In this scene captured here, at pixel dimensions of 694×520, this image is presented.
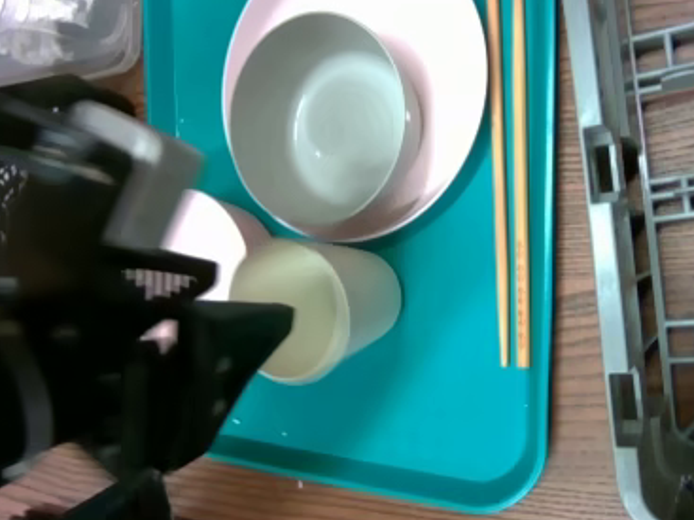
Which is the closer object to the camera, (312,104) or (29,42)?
(312,104)

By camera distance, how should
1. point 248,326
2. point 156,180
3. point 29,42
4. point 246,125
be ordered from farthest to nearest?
1. point 29,42
2. point 246,125
3. point 248,326
4. point 156,180

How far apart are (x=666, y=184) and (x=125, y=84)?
0.407m

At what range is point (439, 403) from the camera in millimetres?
373

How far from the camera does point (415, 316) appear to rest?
0.379 meters

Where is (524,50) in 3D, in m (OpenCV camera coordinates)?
(0.098, -0.115, 0.331)

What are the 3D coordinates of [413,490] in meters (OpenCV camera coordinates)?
(0.042, 0.143, 0.372)

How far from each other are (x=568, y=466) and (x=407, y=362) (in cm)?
11.4

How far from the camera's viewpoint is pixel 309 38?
36.9 cm

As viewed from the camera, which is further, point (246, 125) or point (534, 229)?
point (246, 125)

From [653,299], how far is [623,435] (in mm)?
98

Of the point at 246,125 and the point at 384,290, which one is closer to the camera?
the point at 384,290

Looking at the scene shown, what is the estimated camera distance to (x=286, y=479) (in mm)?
444

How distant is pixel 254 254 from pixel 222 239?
0.084m

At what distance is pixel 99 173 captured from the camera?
0.211 m

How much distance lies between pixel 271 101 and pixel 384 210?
0.331ft

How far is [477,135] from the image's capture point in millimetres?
339

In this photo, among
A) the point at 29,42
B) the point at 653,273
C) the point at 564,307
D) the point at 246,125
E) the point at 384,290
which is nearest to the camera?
the point at 653,273

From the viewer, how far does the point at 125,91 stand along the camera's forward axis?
20.00 inches

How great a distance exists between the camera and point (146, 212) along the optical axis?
0.224 metres

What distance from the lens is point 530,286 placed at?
0.335 m

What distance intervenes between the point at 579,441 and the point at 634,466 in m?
0.112

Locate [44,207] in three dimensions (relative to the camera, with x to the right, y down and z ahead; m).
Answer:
(-0.102, -0.018, 0.221)
